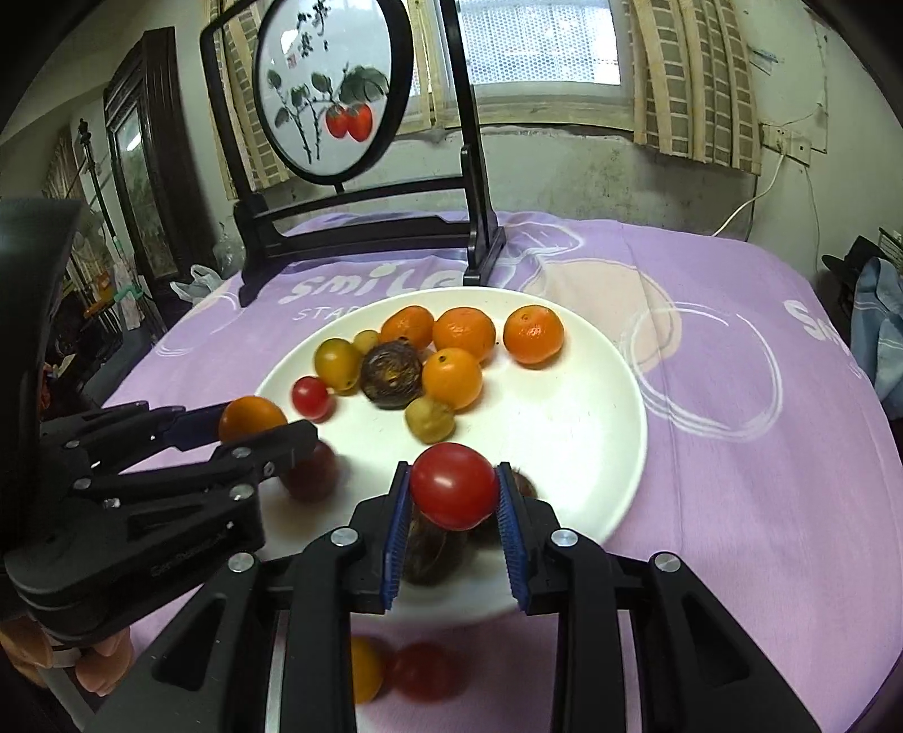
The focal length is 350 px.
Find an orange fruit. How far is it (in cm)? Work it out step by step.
Pixel: (452, 375)
Edges: (425, 363), (480, 390)
Size in the image = sqrt((480 - 425)**2 + (390 - 363)**2) = 61 px
Real size ~ 3.8 cm
Distance from the camera = focal length * real size / size in the image = 350 * 3.8 / 61 = 21.8 cm
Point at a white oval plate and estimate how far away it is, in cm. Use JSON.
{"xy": [569, 423], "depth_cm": 20.6}
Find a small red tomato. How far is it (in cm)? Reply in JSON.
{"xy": [424, 670], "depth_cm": 10.6}
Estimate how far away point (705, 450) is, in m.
0.17
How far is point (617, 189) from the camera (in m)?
0.77
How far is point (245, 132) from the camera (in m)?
0.73
